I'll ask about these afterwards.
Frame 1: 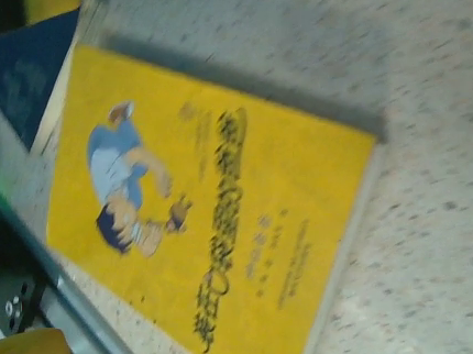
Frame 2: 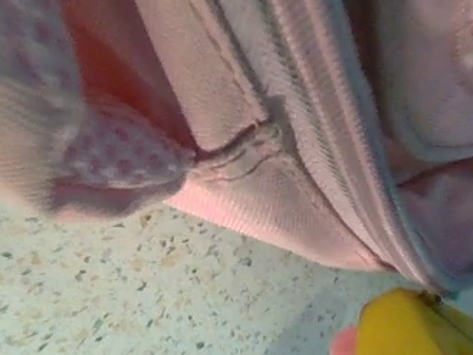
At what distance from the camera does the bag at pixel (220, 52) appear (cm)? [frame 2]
7.5
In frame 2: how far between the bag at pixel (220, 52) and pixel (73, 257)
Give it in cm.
10.1
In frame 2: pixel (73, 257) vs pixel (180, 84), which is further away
pixel (73, 257)
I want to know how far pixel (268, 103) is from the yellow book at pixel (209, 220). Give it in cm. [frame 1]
6.9
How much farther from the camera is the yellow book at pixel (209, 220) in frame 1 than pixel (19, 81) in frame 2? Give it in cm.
16.9
